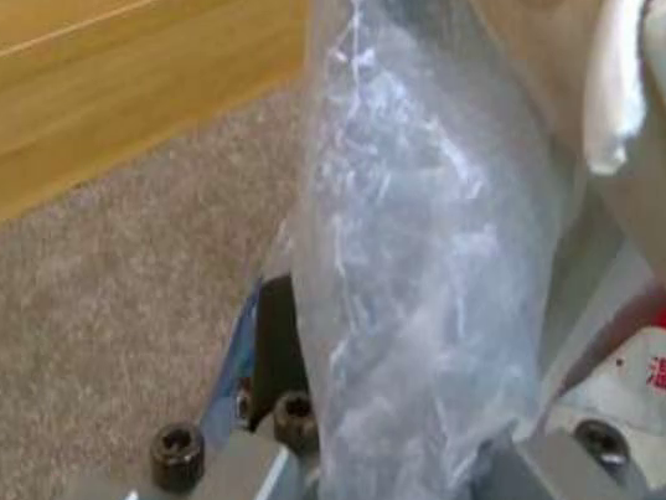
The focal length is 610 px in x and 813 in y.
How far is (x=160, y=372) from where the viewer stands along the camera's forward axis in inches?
13.79

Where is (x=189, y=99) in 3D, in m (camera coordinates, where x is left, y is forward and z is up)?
(0.103, 0.423, 0.080)

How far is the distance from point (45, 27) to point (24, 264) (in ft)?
0.362

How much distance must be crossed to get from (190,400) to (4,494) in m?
0.104

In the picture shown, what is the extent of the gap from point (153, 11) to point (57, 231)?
0.397 feet

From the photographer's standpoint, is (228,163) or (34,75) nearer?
(34,75)

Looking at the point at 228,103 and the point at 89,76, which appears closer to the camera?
the point at 89,76

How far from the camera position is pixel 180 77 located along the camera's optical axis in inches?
15.95

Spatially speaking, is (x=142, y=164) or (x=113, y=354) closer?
(x=113, y=354)

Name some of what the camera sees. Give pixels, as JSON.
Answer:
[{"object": "plastic liner", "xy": [414, 319]}]

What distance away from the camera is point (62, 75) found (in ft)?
1.111

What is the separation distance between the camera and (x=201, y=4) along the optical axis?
383 mm

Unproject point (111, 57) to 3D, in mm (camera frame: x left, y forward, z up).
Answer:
(134, 356, 87)

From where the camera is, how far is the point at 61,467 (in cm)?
31.0

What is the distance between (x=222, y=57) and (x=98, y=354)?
177 mm

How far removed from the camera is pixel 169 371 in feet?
1.157

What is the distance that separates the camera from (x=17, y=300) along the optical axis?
13.66 inches

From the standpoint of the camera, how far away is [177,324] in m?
0.368
